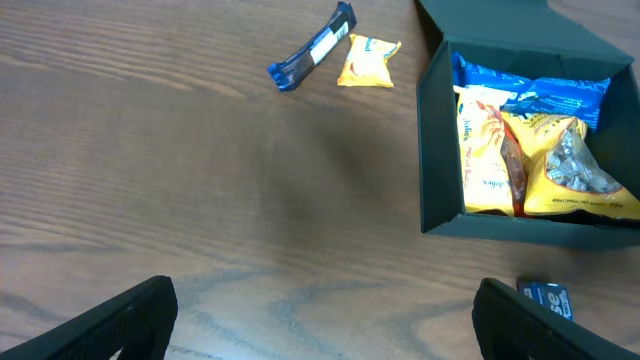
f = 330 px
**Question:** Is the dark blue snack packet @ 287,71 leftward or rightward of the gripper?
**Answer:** left

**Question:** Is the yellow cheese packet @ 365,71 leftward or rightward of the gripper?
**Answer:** right

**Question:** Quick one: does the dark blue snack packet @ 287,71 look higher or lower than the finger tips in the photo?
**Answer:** higher

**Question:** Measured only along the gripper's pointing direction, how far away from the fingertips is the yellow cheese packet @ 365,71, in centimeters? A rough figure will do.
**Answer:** roughly 31 centimeters

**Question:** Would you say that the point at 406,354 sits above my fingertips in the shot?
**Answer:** no

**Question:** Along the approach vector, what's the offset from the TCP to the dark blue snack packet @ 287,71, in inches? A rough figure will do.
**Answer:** roughly 12 inches

